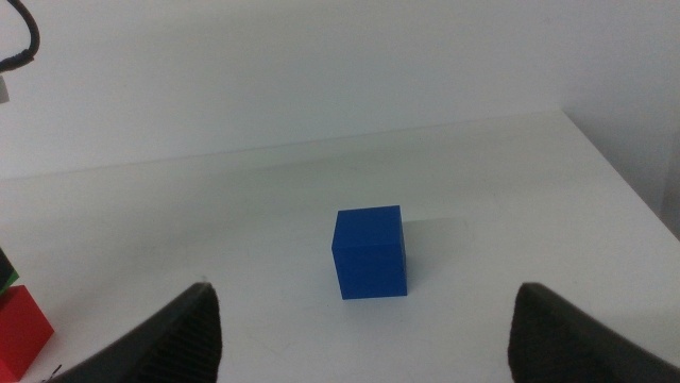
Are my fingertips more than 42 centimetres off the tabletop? no
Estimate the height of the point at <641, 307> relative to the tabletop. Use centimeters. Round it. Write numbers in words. zero centimetres
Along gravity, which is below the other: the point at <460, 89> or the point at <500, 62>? the point at <460, 89>
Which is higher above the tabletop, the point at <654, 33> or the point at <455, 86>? the point at <654, 33>
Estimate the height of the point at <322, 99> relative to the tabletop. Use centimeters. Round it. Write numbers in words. five centimetres
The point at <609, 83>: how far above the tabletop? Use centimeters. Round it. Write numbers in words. three centimetres
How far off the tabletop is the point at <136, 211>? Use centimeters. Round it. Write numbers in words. zero centimetres
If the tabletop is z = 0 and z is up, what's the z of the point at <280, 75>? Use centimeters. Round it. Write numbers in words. nine centimetres
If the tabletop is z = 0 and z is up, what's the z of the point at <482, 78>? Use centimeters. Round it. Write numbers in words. five centimetres
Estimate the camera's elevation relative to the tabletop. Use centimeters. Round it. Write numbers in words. twenty-six centimetres
